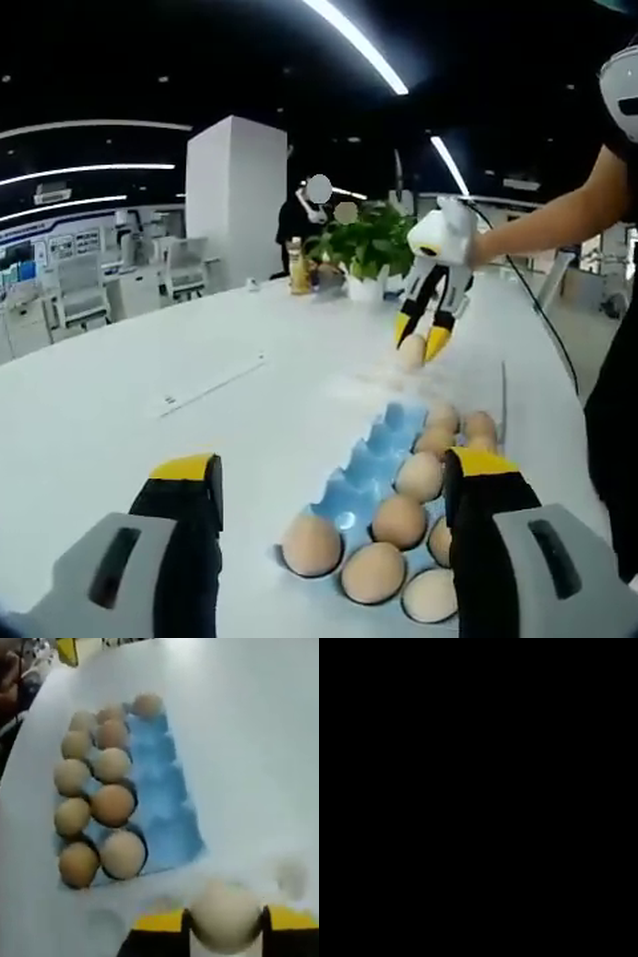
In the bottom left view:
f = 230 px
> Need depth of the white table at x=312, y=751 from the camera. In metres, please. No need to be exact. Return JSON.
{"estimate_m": 0.25}
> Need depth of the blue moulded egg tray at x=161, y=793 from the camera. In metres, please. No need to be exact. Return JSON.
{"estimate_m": 0.22}
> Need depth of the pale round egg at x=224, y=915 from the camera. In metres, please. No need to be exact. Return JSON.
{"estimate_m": 0.09}
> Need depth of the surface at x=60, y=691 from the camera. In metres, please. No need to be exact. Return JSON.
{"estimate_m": 0.46}
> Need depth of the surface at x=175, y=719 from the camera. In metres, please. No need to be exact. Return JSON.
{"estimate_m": 0.32}
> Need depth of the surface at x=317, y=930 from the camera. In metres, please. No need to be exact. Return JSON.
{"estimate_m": 0.06}
